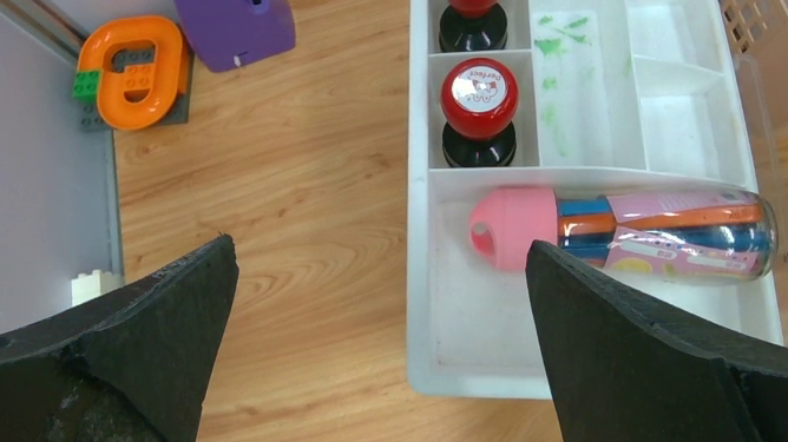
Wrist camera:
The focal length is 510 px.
> Could you check if the white tray located at [631, 125] is to the left or right of the purple stapler located at [231, 2] in this image?
right
> In terms of the image's left and right, which way does the pink cap located at [513, 219] go to reach the purple stapler located at [231, 2]?
left
> Depth check: is the purple stapler located at [231, 2] closer to or farther from the camera than the pink cap located at [513, 219] is? Answer closer or farther.
farther
> Measured from the camera, is the white tray located at [631, 125] farther or closer than the purple stapler located at [231, 2]?
closer
> Based on the image, is the pink cap located at [513, 219] less than 3 cm across?
no
> On screen, relative to the white tray located at [631, 125], is the pink cap located at [513, 219] up or down?
down
> Regarding the picture, is the purple stapler located at [231, 2] down or up from the pink cap located at [513, 219]?
up
